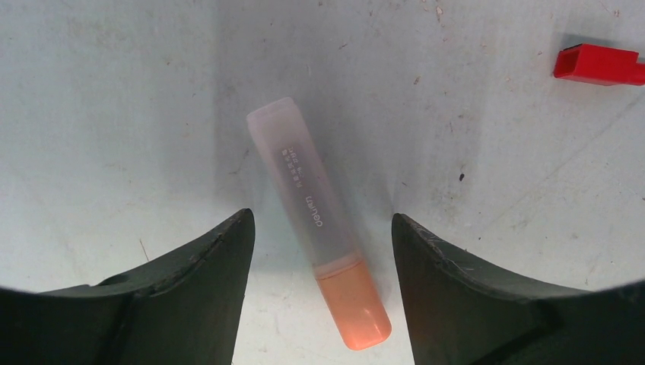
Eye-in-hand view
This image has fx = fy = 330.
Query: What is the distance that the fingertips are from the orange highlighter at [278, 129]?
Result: 46 millimetres
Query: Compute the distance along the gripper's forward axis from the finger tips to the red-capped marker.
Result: 38 millimetres
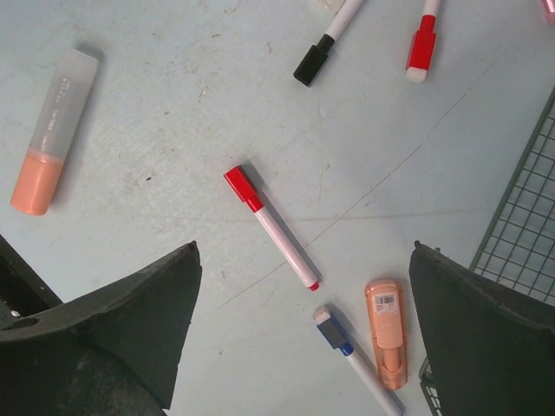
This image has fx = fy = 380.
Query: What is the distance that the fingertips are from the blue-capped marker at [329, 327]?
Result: 141 millimetres
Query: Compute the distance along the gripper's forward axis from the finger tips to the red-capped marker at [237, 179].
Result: 94 millimetres
